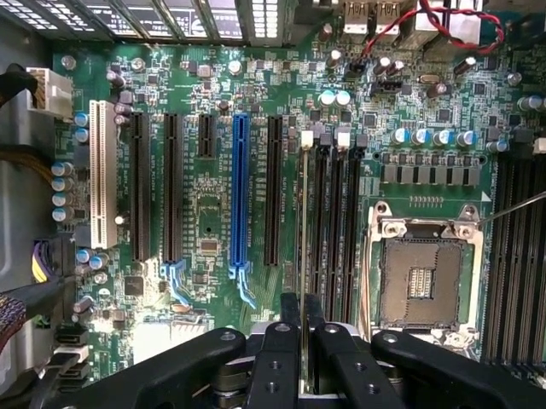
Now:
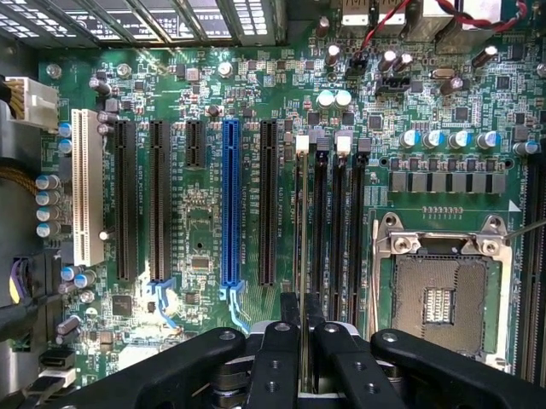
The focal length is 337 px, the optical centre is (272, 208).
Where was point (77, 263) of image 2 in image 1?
[94, 246]
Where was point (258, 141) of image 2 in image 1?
[264, 135]
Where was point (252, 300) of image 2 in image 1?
[257, 280]
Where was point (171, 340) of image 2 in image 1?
[180, 317]
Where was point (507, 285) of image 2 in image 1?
[478, 264]
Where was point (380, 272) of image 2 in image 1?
[372, 253]
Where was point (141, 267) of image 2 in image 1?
[153, 250]
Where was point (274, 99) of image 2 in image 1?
[279, 96]
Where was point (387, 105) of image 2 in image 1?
[381, 105]
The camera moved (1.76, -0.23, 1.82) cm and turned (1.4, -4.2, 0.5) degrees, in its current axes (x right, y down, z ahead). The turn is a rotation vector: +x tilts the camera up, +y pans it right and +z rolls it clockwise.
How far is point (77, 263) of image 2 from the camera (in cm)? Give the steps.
Same point in image 1: (94, 246)
Lens distortion: small
Corrected for the turn = (94, 246) rotated by (-1.4, 4.2, -0.5) degrees = (124, 254)
Parallax in x = 124 - 77 = 47 px
Pixels from centre = 124 - 272 = -148 px
Depth = (focal length * move right - pixels from centre * move ahead) / parallax = (337 * 1.76 - (-148) * 1.82) / 47 = (593.12 - (-269.36)) / 47 = 862.48 / 47 = 18.4 cm
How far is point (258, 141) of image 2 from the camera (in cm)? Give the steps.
Same point in image 1: (264, 135)
Lens distortion: small
Corrected for the turn = (264, 135) rotated by (-1.4, 4.2, -0.5) degrees = (288, 143)
Parallax in x = 288 - 258 = 30 px
Pixels from centre = 288 - 272 = 16 px
Depth = (focal length * move right - pixels from centre * move ahead) / parallax = (337 * 1.76 - 16 * 1.82) / 30 = (593.12 - 29.12) / 30 = 564 / 30 = 18.8 cm
